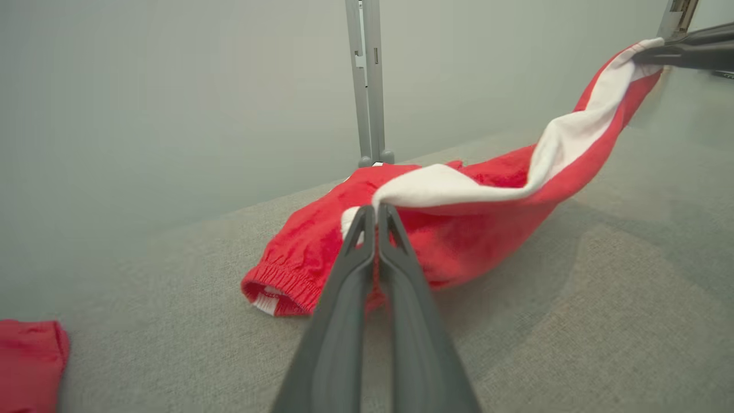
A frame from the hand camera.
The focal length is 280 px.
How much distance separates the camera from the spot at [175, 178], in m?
0.591 m.
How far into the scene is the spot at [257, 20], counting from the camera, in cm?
53.0 cm.
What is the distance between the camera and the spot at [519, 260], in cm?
25.4 cm.
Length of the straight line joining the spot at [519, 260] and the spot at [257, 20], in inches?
23.5 in.
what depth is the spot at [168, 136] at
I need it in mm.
551 mm.
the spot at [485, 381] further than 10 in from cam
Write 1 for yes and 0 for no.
0
